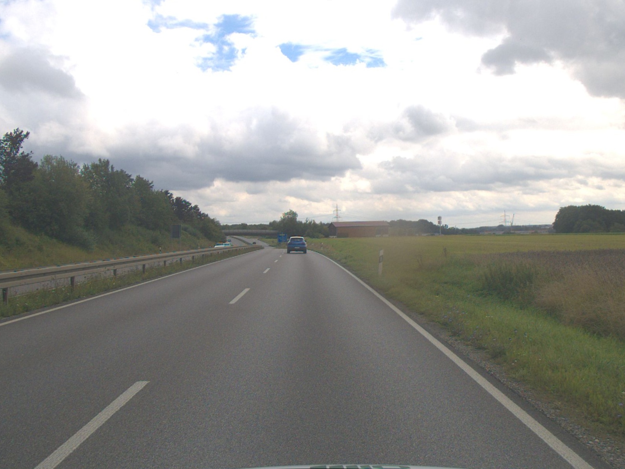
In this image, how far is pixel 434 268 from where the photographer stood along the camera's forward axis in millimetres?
26527

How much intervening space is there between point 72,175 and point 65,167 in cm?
184

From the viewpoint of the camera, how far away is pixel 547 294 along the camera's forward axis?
14.4 m

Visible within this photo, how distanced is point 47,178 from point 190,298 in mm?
45723

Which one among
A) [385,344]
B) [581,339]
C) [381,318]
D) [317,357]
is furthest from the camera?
[381,318]

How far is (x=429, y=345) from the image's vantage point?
890cm

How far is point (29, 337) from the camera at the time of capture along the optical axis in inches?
380

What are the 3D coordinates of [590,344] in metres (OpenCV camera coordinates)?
(3.91, 1.48, 8.80)

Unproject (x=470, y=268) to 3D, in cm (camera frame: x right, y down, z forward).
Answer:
(590, 121, 2341)

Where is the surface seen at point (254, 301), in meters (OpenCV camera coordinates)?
(-1.35, 1.50, 14.89)

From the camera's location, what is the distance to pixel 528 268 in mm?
17163

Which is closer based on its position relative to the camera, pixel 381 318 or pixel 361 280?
pixel 381 318

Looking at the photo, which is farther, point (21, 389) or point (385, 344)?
point (385, 344)

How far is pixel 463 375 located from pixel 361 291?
10.5 meters

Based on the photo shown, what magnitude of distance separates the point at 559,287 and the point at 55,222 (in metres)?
51.9

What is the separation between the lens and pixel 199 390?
636 cm

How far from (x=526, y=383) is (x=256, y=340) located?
406cm

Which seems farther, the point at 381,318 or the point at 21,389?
the point at 381,318

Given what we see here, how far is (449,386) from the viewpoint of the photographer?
648 cm

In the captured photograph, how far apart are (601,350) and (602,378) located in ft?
7.72

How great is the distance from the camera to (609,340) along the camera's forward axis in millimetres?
10122

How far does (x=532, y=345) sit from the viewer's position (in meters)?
8.63

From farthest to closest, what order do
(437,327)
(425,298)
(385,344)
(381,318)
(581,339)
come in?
(425,298) → (381,318) → (437,327) → (581,339) → (385,344)
